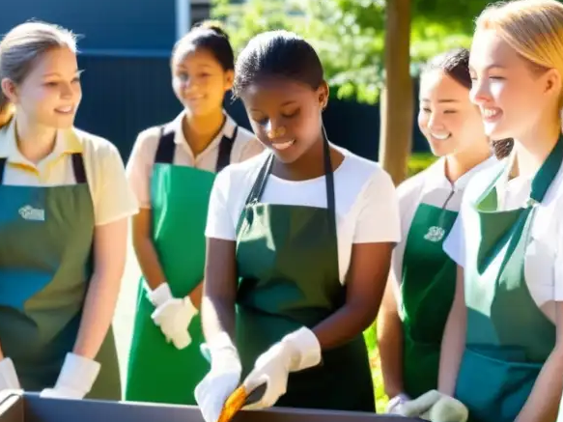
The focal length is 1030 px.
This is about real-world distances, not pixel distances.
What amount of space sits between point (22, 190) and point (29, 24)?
1.40 ft

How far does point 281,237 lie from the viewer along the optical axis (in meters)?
2.06

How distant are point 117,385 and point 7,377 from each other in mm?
393

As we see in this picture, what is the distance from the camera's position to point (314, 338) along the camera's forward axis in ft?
6.22

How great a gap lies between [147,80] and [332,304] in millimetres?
9566

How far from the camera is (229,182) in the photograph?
2.16 metres

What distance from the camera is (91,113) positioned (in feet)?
37.9

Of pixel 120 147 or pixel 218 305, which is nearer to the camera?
pixel 218 305

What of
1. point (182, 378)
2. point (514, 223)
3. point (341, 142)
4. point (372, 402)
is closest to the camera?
point (514, 223)

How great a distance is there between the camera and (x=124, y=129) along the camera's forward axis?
11.4 metres

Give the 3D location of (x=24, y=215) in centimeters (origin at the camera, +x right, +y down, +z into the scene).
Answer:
(-61, 1, 242)

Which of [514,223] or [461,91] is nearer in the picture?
[514,223]

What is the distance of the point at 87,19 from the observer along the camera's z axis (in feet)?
40.1

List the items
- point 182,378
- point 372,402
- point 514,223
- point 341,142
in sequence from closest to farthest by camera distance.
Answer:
point 514,223 < point 372,402 < point 182,378 < point 341,142

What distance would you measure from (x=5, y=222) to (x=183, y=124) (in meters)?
1.00

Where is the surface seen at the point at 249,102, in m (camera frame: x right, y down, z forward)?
(-0.06, -0.20, 1.96)

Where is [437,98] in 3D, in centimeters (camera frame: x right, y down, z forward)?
(36, -26, 240)

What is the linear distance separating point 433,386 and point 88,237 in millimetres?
904

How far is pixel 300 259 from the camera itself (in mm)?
2055

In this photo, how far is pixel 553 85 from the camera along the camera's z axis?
70.5 inches

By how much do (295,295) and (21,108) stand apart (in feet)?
2.89

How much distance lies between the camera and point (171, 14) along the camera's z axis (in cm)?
1206

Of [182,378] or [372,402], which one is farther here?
[182,378]
